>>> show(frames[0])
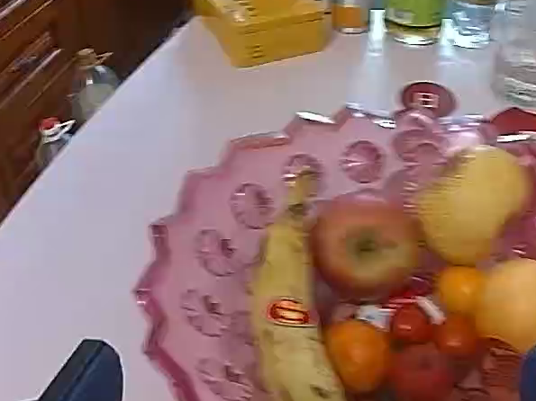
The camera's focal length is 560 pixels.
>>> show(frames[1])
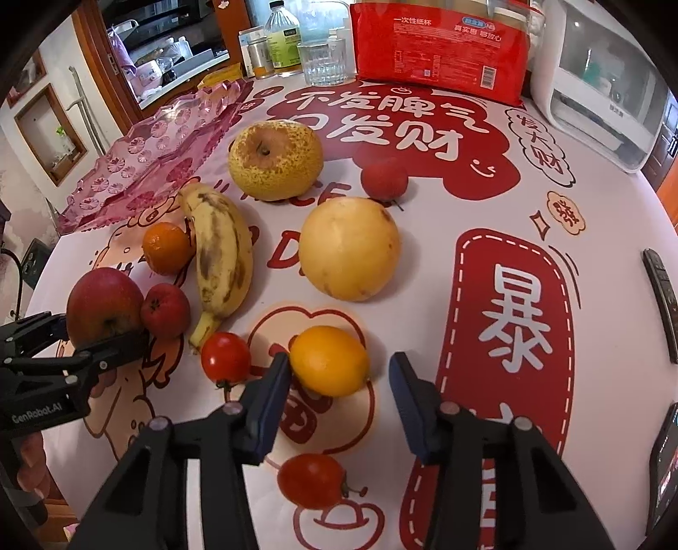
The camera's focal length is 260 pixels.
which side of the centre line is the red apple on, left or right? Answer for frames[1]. left
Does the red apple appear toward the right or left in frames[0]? right
